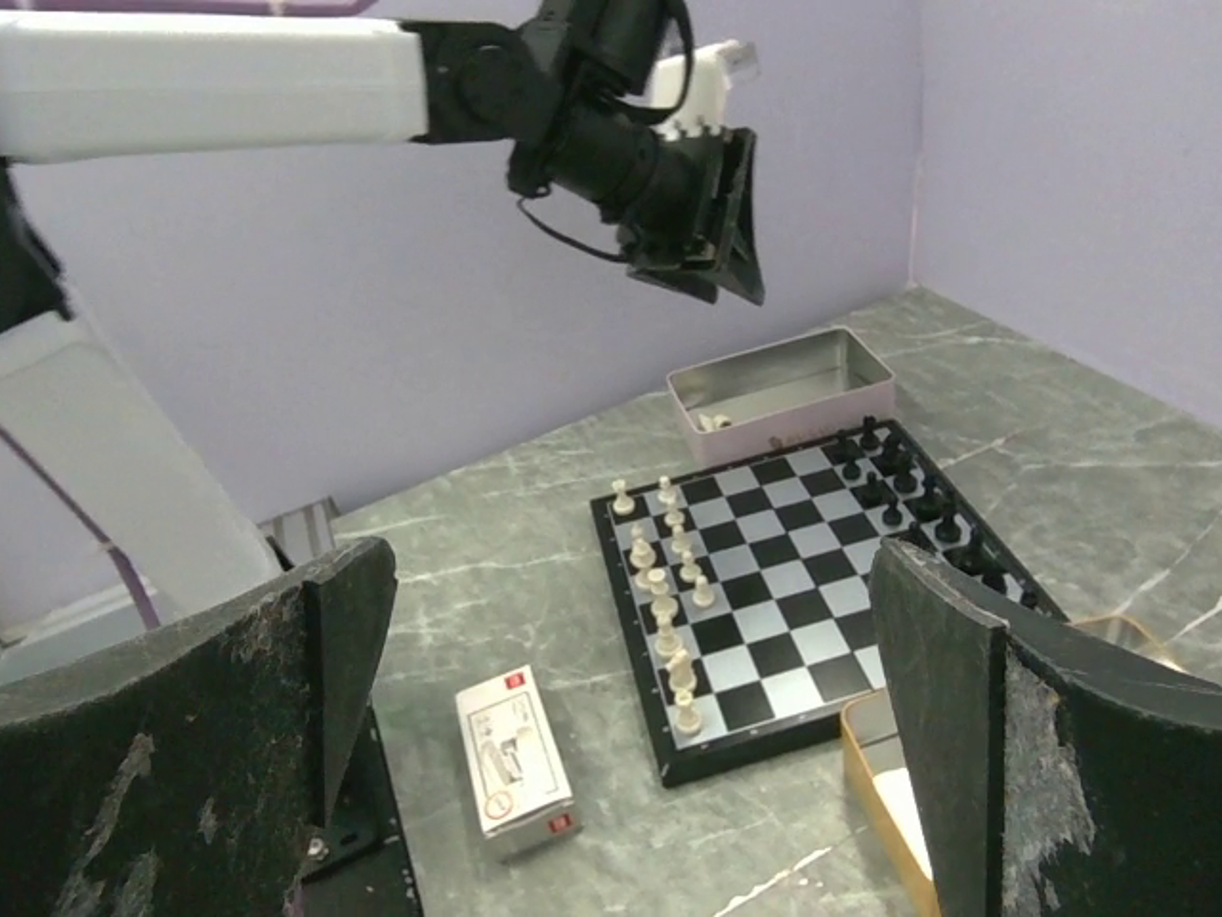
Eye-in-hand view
Of the two, the tan box at (514,763) and the board at (785,526), the one nearest the camera is the tan box.
In the real world, the longest dimension of the tan box at (514,763) is about 0.109 m.
Measured across, the tan box at (514,763) comes to 0.052 m.
